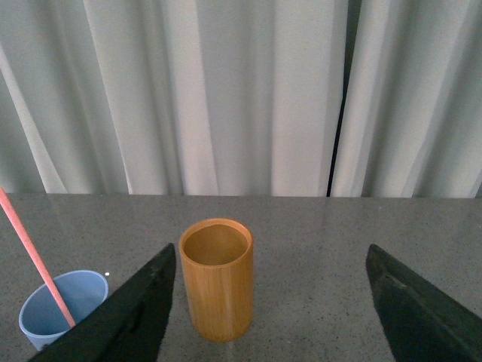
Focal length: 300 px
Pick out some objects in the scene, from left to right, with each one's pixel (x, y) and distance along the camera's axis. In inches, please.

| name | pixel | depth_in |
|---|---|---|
| blue cup | [41, 319] | 12.0 |
| orange cup | [217, 253] | 14.8 |
| white curtain | [277, 97] | 21.4 |

